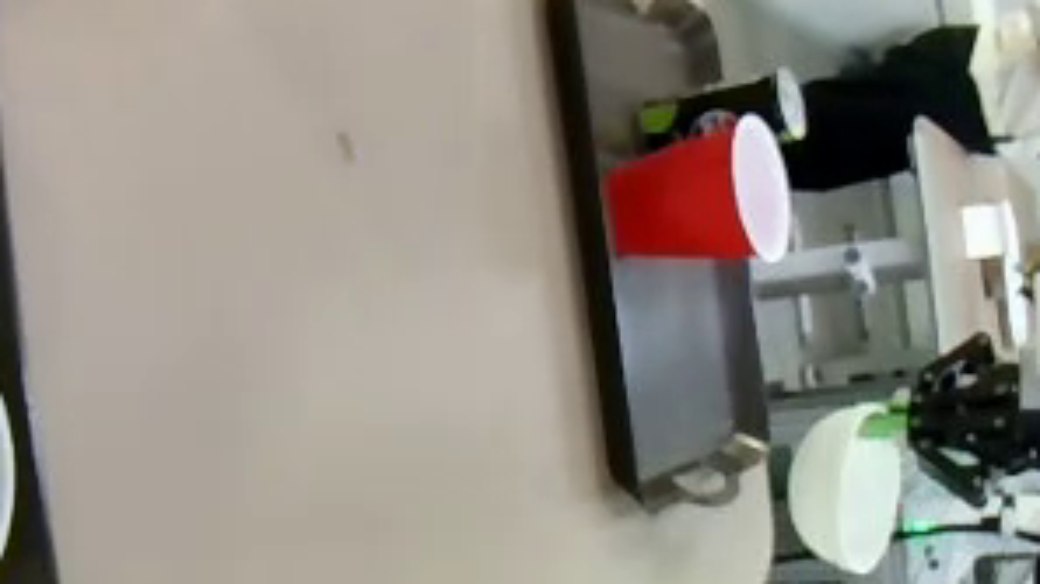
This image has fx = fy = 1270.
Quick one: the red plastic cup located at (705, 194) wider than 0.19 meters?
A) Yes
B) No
B
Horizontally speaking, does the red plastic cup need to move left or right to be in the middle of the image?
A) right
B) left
B
